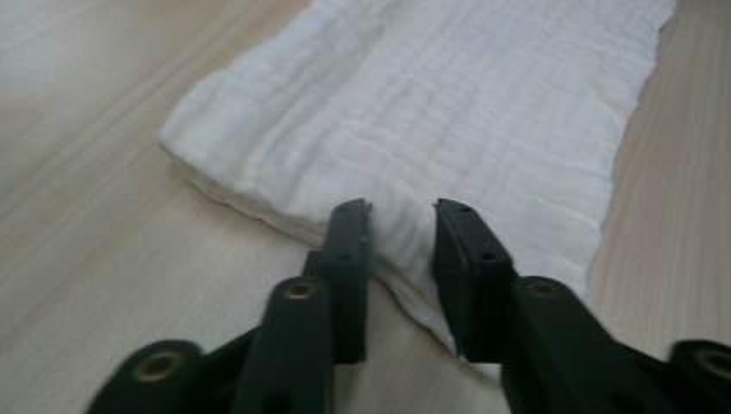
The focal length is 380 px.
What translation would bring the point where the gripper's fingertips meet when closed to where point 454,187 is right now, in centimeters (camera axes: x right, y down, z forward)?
(2.2, -1.5, 2.2)

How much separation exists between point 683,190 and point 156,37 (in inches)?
8.83

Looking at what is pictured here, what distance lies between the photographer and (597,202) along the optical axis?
147 millimetres

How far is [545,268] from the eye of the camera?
0.128 m

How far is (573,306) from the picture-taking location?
0.209ft

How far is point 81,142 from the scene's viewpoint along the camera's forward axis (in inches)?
4.54

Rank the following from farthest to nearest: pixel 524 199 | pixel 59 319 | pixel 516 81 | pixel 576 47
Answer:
1. pixel 576 47
2. pixel 516 81
3. pixel 524 199
4. pixel 59 319

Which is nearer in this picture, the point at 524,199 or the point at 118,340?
the point at 118,340

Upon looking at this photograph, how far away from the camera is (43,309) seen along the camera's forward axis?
0.310ft

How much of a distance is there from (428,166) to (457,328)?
71mm

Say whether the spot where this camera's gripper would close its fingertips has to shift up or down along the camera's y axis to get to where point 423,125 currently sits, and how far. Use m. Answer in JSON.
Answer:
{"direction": "up", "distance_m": 0.039}

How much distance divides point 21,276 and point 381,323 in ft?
0.316

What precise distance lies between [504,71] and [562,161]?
49 mm

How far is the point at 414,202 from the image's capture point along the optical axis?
0.111 metres

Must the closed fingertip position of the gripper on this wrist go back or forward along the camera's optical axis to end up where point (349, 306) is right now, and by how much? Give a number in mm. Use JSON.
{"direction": "back", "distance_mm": 42}

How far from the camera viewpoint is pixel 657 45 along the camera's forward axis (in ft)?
0.678

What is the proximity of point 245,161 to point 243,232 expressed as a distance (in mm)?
25

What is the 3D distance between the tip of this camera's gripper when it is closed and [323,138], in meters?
0.039

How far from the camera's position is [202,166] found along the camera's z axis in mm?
96

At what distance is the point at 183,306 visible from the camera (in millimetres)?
101

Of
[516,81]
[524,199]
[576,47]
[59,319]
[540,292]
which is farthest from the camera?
[576,47]

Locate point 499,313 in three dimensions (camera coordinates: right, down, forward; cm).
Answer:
(2.6, 2.1, 7.4)

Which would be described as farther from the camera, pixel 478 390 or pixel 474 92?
pixel 474 92

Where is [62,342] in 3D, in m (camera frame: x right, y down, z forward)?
(-0.075, 0.034, 0.092)

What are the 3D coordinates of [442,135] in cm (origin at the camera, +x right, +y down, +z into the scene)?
(3.0, -2.8, 14.5)

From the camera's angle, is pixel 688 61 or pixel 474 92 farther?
pixel 688 61

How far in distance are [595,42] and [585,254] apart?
0.127 metres
